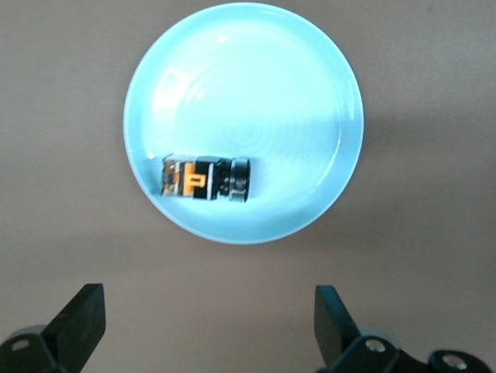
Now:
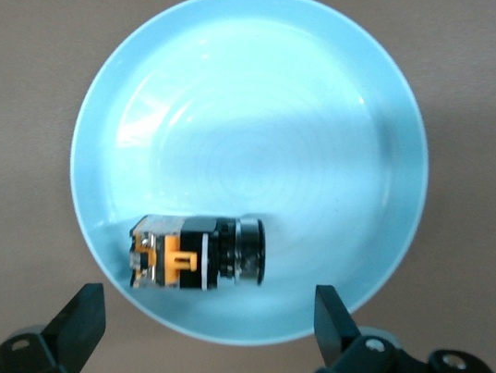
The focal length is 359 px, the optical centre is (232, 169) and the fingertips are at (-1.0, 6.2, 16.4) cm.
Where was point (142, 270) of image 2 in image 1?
[169, 185]
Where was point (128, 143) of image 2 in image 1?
[162, 103]
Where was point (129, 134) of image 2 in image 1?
[163, 97]
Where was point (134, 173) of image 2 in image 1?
[165, 124]
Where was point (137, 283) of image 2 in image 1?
[164, 194]
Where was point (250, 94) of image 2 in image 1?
[248, 74]
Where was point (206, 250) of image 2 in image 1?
[211, 174]
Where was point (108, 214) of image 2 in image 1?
[146, 151]
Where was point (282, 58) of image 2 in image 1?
[272, 51]
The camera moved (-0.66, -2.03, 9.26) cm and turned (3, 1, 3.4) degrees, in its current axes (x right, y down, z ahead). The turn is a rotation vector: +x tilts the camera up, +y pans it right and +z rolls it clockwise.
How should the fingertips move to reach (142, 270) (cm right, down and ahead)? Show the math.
In image 1: (169, 185)
Lens distortion: small
Corrected for the turn = (169, 185) rotated by (-3, -1, -3.4) degrees = (164, 208)
Shift in y = 208 - 270 = -62 px
Pixels from centre = 208 - 169 = 39 px
Depth = (focal length * move down - pixels from centre * move ahead) / shift = (359 * (-2.03) - 39 * 9.26) / (-62) = (-728.77 - 361.14) / (-62) = -1089.91 / (-62) = 17.6 cm
Right of the camera = (x - centre x) * depth / focal length = (142 - 232) * 17.6 / 359 = -4.4 cm
Down from the camera = (y - centre y) * depth / focal length = (270 - 169) * 17.6 / 359 = 5.0 cm
Offset = (right, down, depth) - fingertips = (-4.4, 5.0, 17.6) - (-1.0, 6.2, 16.4) = (-3.4, -1.2, 1.2) cm
Is that point where the fingertips would close? maybe
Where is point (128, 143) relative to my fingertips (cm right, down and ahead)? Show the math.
In image 1: (162, 103)
Lens distortion: small
Corrected for the turn = (162, 103) rotated by (-3, -1, -3.4) degrees = (153, 126)
Shift in x = 153 - 128 = 25 px
Pixels from centre = 153 - 232 = -79 px
Depth = (focal length * move right - pixels from centre * move ahead) / shift = (359 * (-0.66) - (-79) * 9.26) / 25 = (-236.94 - (-731.54)) / 25 = 494.6 / 25 = 19.8 cm
Right of the camera = (x - centre x) * depth / focal length = (128 - 232) * 19.8 / 359 = -5.7 cm
Down from the camera = (y - centre y) * depth / focal length = (143 - 169) * 19.8 / 359 = -1.4 cm
Offset = (right, down, depth) - fingertips = (-5.7, -1.4, 19.8) - (-1.0, 6.2, 16.4) = (-4.7, -7.6, 3.4) cm
Is that point where the fingertips would close? no
